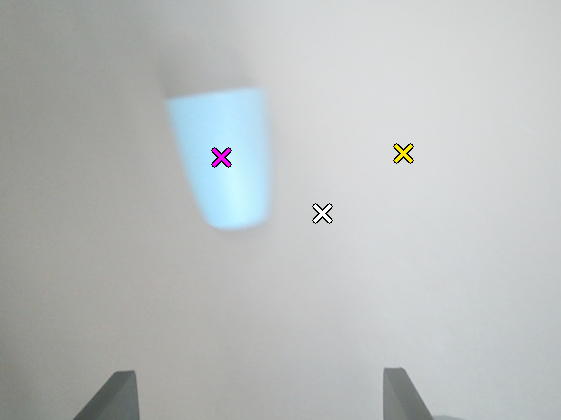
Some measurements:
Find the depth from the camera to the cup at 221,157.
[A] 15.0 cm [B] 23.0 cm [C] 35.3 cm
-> [C]
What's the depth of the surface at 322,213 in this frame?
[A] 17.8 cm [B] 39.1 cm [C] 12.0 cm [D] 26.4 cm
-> [B]
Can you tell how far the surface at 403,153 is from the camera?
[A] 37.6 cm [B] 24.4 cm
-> [A]
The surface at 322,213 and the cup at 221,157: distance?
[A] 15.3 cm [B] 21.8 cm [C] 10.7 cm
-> [C]
